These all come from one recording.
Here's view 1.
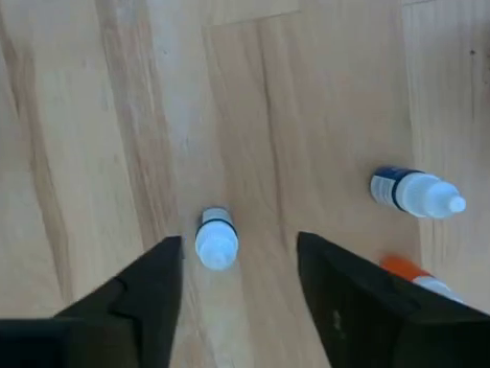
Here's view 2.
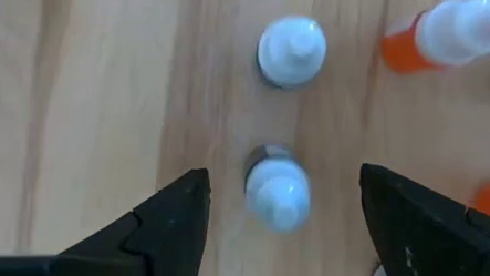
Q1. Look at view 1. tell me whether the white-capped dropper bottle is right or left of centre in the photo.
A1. right

